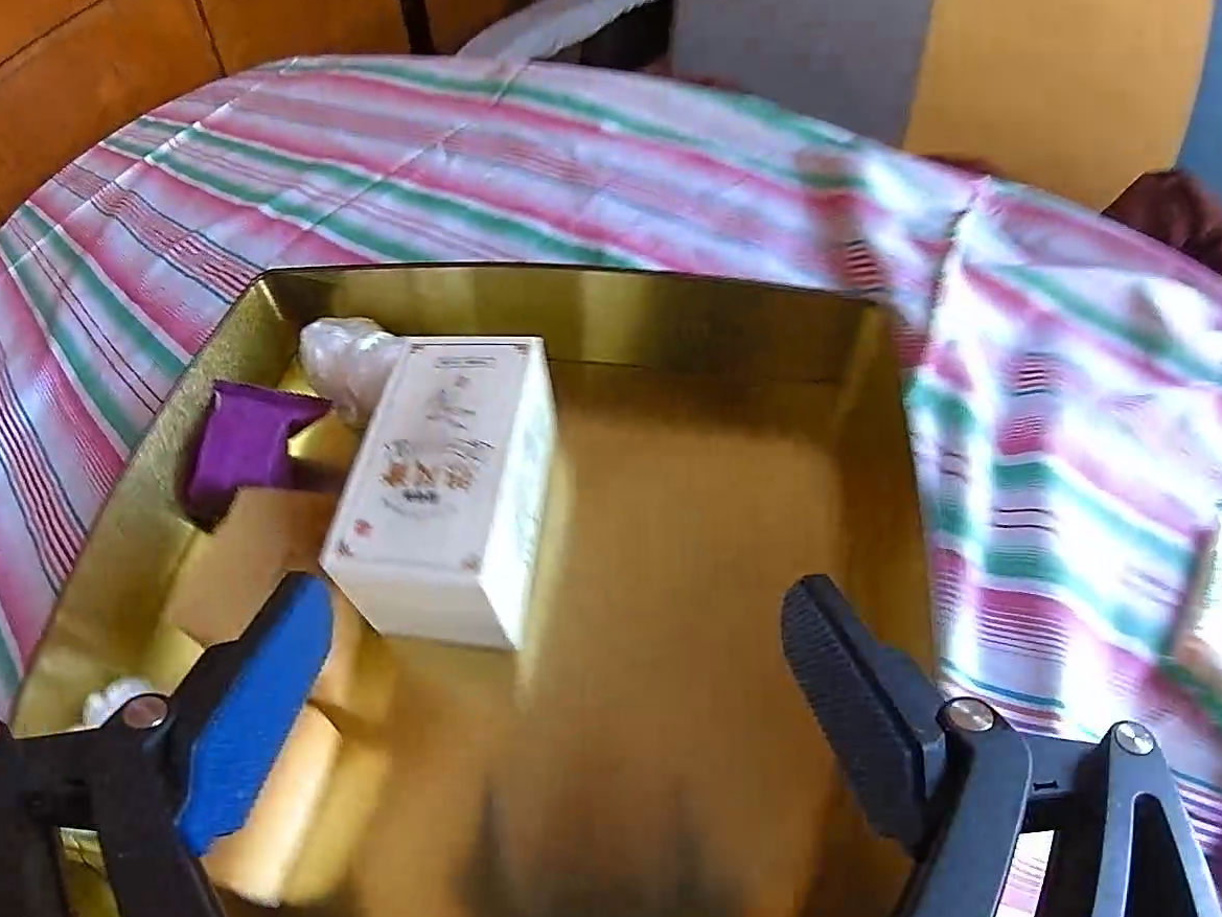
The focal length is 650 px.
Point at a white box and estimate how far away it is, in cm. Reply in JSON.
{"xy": [434, 530], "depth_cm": 17.8}
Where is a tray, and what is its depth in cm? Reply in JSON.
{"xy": [608, 823], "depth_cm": 16.6}
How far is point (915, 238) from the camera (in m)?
0.30
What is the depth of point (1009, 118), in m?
0.61
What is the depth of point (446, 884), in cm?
15.6
